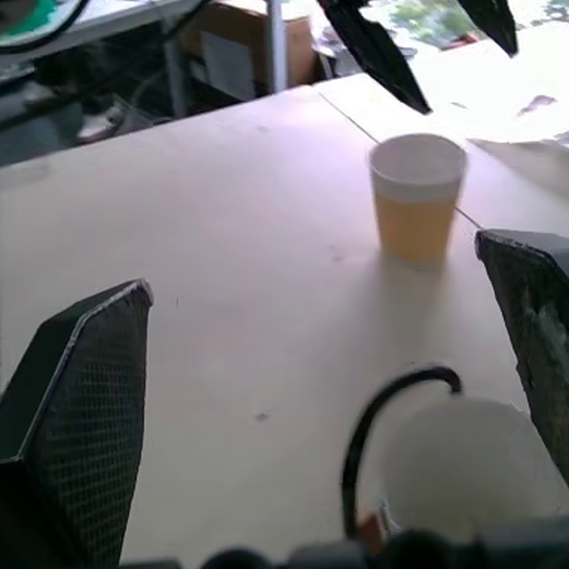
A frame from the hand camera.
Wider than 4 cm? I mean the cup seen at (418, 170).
Yes
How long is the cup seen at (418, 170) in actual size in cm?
10.2 cm
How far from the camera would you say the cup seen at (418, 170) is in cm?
44.3 cm
